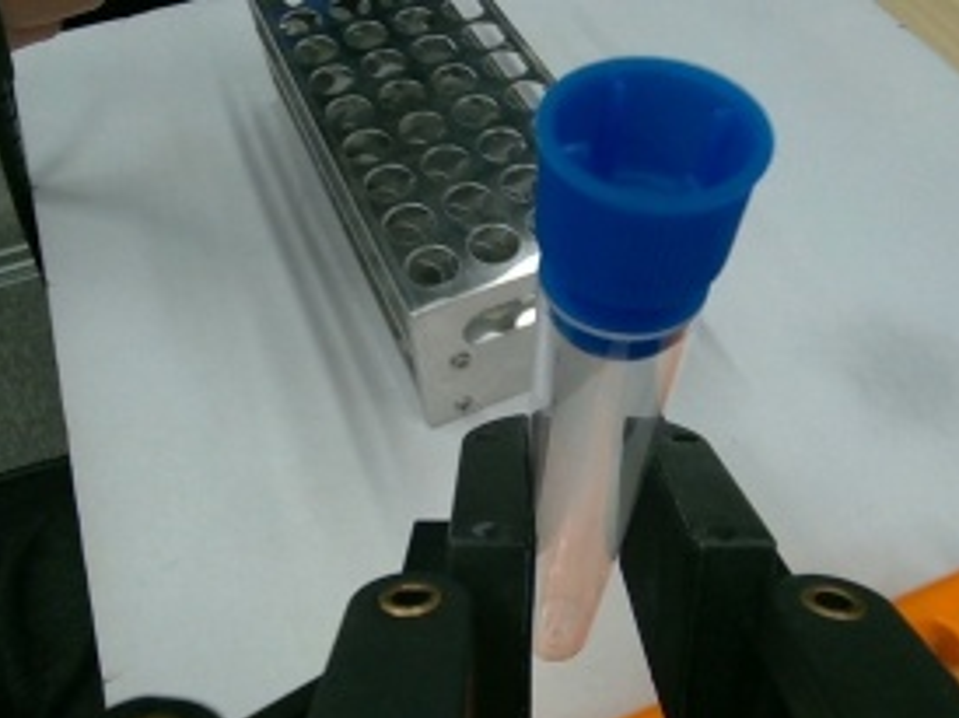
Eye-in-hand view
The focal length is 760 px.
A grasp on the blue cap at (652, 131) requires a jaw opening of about 1.4 centimetres.
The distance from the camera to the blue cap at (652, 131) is 5.7 centimetres.
